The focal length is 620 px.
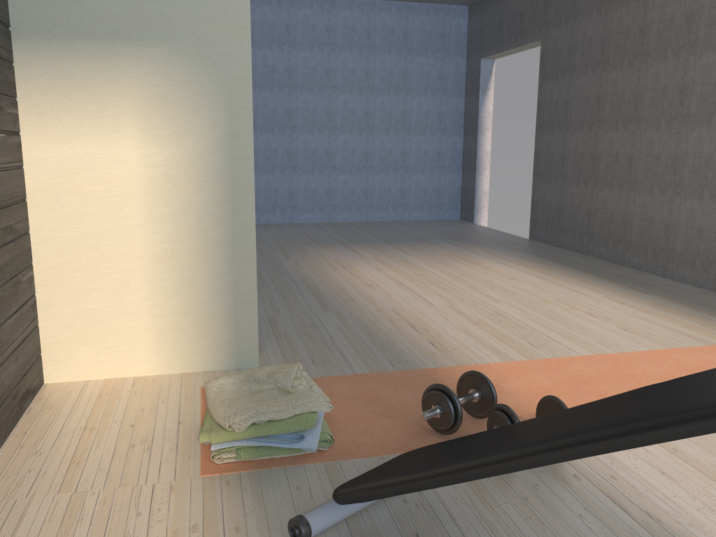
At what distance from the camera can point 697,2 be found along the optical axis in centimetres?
434

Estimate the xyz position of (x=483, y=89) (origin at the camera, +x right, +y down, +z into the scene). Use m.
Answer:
(1.58, -2.25, 7.79)

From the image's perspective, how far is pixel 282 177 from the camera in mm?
7847

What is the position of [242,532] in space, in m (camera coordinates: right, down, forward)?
(-0.30, 0.67, 1.58)

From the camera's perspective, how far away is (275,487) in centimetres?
180

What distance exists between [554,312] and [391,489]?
2.61 metres

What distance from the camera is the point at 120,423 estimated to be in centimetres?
220

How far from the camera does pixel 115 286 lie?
101 inches

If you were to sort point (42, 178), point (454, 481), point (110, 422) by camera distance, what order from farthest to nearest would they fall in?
1. point (42, 178)
2. point (110, 422)
3. point (454, 481)

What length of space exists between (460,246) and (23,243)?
4477 mm

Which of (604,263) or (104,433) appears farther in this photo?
(604,263)

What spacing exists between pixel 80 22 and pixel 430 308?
239 centimetres

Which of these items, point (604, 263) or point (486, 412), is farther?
point (604, 263)

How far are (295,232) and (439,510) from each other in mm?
5607

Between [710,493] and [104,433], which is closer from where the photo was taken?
[710,493]

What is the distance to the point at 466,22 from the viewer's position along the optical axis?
8.04 meters

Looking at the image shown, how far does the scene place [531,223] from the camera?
668 cm

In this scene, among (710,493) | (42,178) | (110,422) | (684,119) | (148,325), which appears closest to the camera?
(710,493)

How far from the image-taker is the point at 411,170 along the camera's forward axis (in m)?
8.23

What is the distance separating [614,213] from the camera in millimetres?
5305

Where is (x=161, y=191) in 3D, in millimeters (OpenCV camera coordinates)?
(-803, -312, 2529)

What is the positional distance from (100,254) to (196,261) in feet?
1.25

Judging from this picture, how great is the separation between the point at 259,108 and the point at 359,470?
21.0 ft
